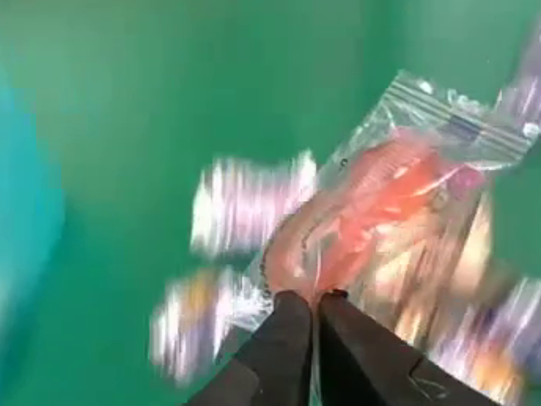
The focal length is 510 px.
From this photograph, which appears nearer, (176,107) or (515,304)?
(515,304)

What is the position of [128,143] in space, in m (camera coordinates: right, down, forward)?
(-0.071, -0.029, 0.257)

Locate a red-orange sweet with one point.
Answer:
(376, 211)

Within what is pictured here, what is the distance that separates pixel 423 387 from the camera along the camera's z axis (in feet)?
0.21

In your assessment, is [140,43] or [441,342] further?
[140,43]

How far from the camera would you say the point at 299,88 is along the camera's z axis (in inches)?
10.48

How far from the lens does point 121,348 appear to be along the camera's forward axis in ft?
0.65

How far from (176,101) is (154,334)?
127mm

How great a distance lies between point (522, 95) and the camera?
24.2 cm

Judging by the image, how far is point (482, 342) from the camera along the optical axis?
17.4 centimetres

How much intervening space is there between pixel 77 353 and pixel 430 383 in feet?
0.55

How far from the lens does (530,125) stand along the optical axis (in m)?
0.23

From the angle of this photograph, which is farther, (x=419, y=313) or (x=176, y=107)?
(x=176, y=107)

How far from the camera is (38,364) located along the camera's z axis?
196mm

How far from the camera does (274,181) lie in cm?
23.4

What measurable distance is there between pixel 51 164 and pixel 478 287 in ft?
0.67

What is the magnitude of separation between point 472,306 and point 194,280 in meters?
0.11

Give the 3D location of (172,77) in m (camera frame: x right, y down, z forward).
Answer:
(-0.054, -0.068, 0.280)
